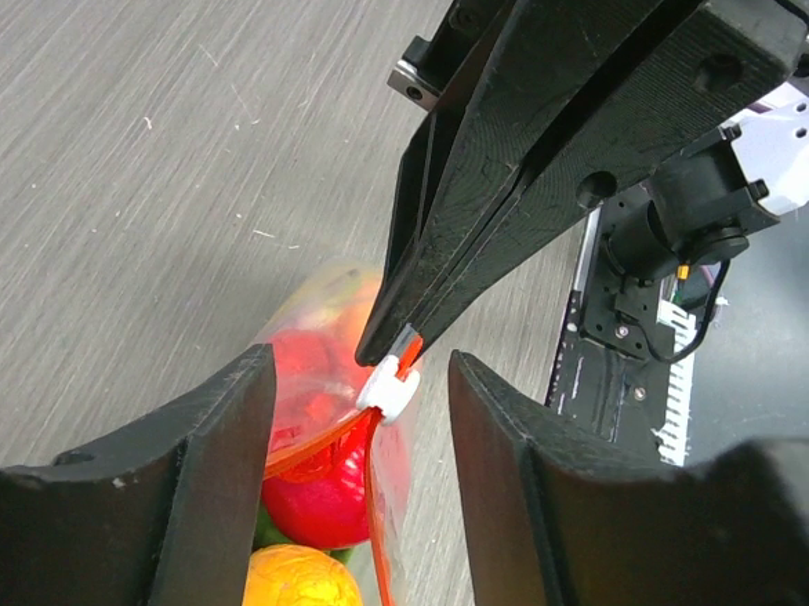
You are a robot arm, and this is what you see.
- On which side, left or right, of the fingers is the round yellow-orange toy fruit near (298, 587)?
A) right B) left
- B
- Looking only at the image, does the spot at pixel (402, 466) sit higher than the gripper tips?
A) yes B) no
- B
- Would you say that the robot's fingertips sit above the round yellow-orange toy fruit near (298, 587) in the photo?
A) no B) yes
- B
